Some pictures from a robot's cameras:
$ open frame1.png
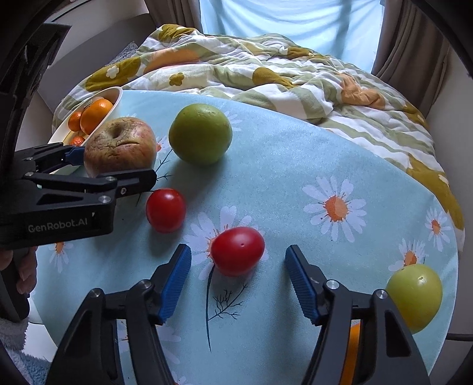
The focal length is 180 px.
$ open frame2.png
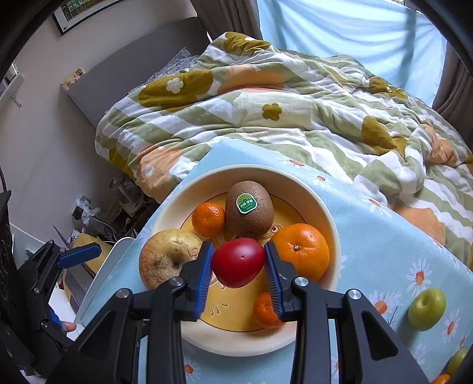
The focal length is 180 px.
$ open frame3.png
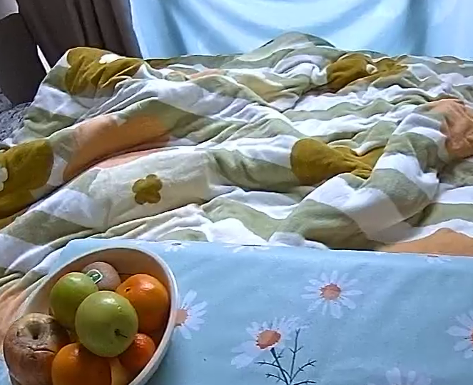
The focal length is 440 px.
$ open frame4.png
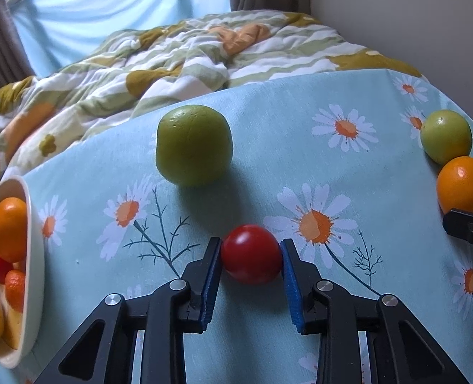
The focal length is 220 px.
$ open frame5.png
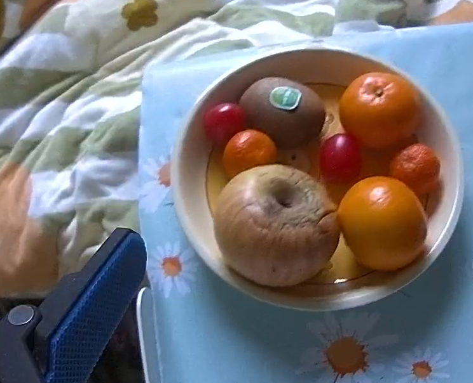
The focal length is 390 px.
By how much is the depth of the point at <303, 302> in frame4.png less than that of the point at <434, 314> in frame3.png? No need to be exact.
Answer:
28 cm
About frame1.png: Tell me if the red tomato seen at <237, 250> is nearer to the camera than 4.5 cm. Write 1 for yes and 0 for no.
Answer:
0
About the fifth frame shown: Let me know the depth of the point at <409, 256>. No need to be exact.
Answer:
~21 cm
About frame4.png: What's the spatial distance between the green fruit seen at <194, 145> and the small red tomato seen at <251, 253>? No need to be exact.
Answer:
~7 cm
